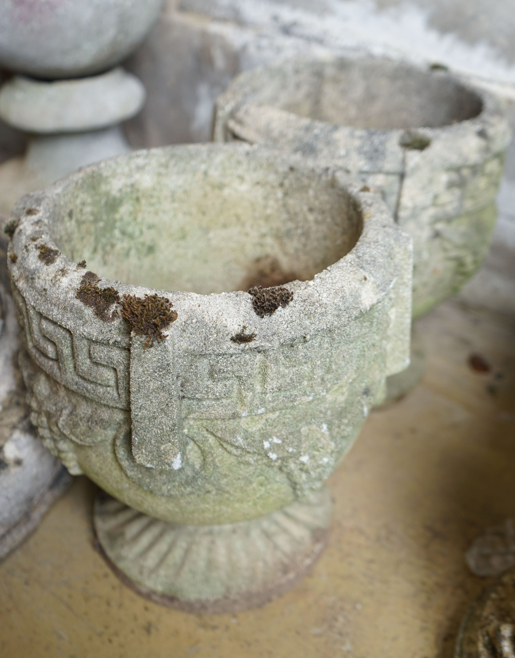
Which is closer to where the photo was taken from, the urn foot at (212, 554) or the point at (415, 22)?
Comparing the urn foot at (212, 554) with the point at (415, 22), the nearer to the camera is the urn foot at (212, 554).
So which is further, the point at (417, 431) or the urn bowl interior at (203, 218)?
Between the point at (417, 431) and the urn bowl interior at (203, 218), the more distant from the lens is the point at (417, 431).
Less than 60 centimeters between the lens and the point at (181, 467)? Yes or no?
no
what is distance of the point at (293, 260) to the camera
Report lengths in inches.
Seen from the camera, the point at (293, 260) lies at a depth of 42.3 inches.
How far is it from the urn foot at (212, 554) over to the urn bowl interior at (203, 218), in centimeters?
A string stretched from the urn foot at (212, 554) to the urn bowl interior at (203, 218) would measure 36.3 centimeters.
